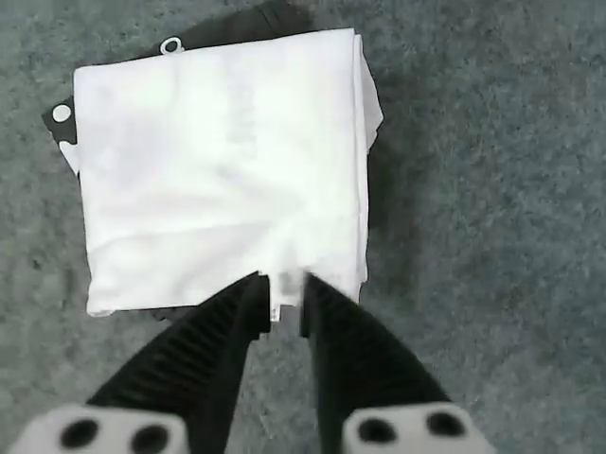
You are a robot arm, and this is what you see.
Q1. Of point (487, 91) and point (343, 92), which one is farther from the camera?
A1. point (487, 91)

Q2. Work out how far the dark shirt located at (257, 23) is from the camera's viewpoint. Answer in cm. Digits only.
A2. 26.1

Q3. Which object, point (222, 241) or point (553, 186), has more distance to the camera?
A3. point (553, 186)

